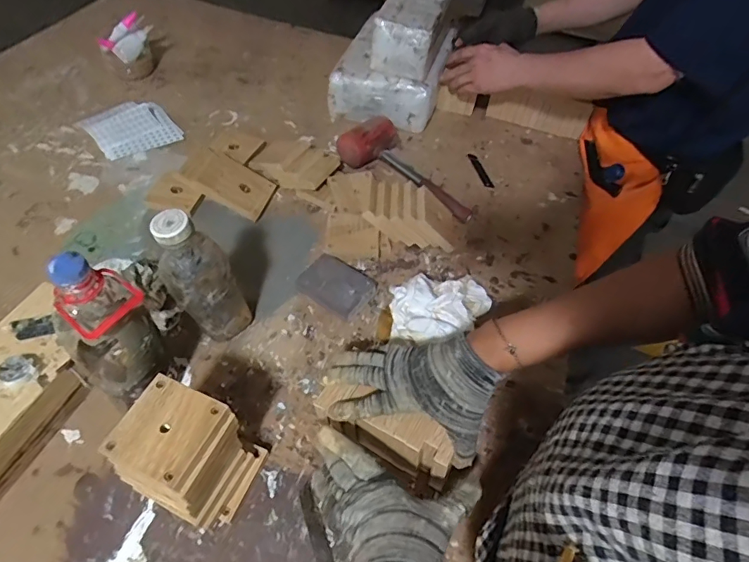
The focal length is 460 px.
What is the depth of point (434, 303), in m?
0.595
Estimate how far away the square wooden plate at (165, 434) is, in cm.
42.7
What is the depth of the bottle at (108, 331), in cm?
49.5
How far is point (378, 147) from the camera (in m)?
0.802
